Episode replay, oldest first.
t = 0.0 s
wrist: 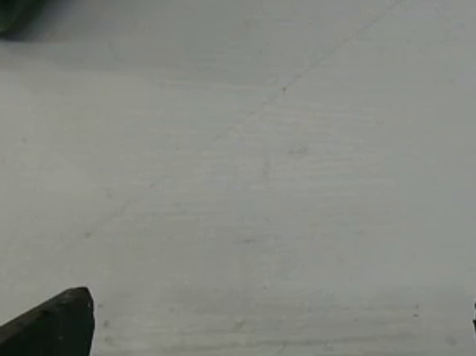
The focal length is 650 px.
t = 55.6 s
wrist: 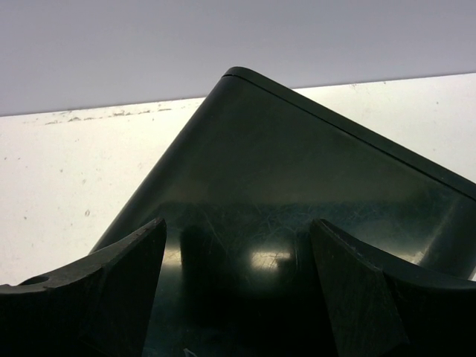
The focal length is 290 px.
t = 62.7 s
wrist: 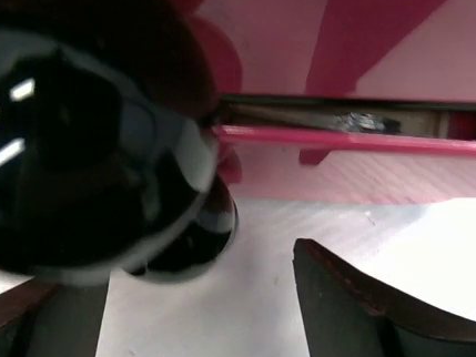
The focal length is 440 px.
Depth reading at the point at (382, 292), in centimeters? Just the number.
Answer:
9.9
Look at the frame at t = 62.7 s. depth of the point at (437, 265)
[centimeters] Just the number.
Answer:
18.7
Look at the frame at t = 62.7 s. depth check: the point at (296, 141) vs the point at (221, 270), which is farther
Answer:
point at (221, 270)
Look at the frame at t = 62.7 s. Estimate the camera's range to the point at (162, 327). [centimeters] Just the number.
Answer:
18.3
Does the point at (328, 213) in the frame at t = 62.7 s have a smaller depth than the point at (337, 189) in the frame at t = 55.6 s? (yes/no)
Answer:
no
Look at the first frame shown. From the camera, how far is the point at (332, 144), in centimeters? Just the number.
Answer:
21.7
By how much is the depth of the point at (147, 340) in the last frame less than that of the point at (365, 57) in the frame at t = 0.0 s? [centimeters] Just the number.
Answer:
5.2
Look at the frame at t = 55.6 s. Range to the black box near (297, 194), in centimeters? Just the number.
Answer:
16.0
